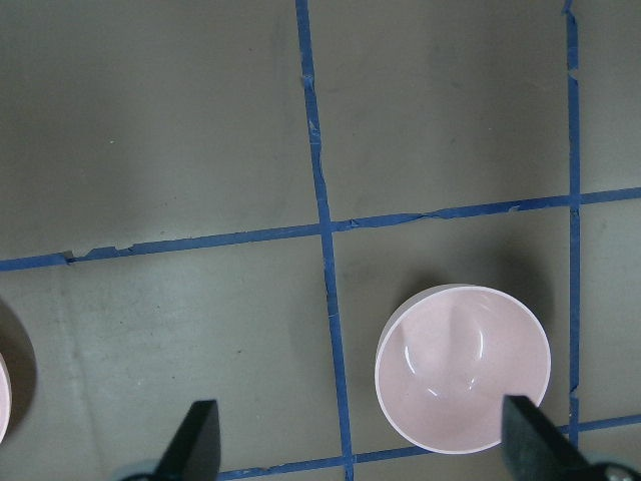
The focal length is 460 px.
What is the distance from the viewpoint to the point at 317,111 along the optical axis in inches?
15.91

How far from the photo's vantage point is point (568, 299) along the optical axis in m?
0.453

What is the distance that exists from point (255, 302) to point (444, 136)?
0.229 m

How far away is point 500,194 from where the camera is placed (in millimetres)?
428

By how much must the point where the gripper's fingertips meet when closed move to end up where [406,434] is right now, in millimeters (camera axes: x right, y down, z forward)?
(57, 108, 236)

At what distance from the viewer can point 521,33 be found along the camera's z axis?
40.3cm

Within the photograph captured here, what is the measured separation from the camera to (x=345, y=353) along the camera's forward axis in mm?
447

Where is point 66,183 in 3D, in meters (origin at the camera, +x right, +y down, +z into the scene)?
(-0.226, -0.047, 0.402)

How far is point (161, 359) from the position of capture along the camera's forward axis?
1.430 ft

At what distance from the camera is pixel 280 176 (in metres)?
0.413

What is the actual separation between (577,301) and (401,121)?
248mm

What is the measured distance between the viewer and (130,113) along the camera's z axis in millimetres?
395

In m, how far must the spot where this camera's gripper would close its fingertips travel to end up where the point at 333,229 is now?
0.273

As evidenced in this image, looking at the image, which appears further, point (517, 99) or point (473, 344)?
point (473, 344)

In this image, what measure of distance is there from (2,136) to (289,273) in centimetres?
27.2

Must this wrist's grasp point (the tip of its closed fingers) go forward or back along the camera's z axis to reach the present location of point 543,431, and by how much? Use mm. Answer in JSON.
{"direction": "back", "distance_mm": 38}

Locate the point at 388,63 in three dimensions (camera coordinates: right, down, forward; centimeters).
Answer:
(5.3, -15.0, 40.0)

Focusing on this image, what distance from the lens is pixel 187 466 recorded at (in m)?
0.113

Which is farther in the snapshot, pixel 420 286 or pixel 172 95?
pixel 420 286

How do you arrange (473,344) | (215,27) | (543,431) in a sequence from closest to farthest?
(543,431) < (215,27) < (473,344)

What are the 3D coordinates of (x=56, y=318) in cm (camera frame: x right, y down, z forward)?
(-24.7, 7.4, 42.2)

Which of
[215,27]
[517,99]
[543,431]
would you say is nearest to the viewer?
[543,431]

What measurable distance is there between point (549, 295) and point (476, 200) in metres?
0.122

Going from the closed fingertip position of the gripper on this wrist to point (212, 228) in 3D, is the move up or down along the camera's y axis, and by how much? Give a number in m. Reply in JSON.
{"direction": "up", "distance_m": 0.068}

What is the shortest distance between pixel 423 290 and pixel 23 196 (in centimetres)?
36.9

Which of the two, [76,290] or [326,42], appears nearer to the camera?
[326,42]

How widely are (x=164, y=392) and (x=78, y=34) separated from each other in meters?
0.326
